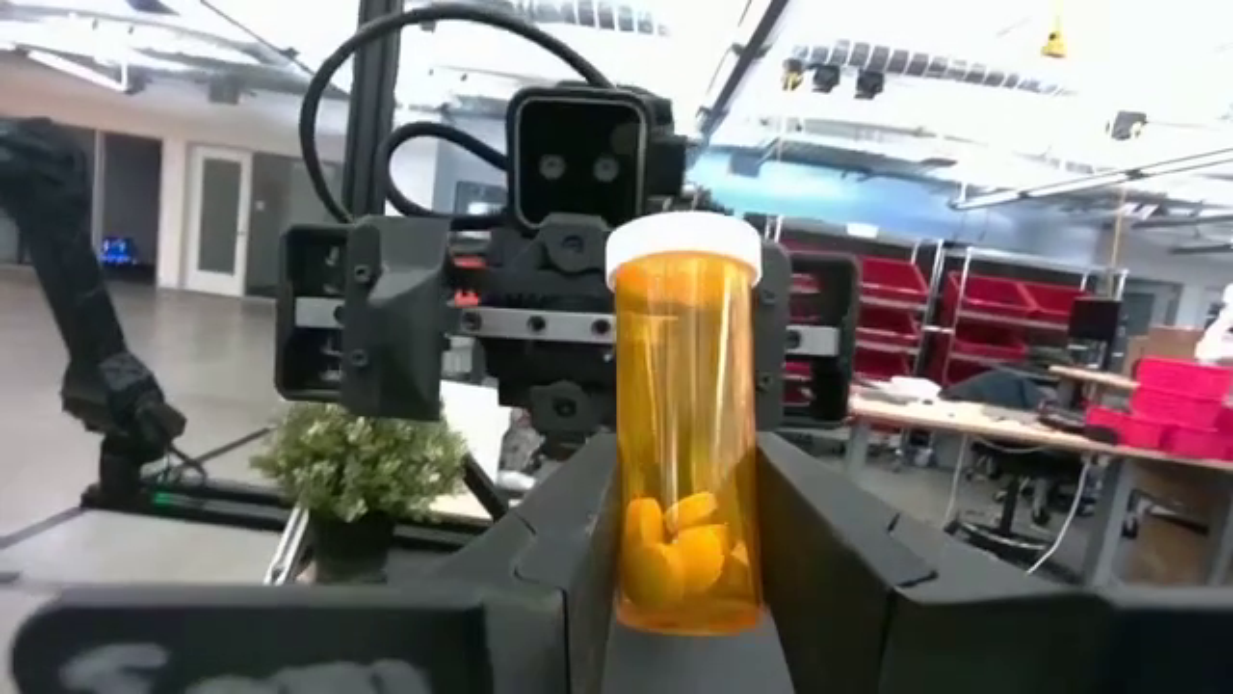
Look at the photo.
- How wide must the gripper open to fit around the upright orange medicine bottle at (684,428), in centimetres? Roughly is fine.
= 2
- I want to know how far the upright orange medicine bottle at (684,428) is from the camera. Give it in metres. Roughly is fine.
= 0.10
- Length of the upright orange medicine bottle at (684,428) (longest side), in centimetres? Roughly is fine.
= 7
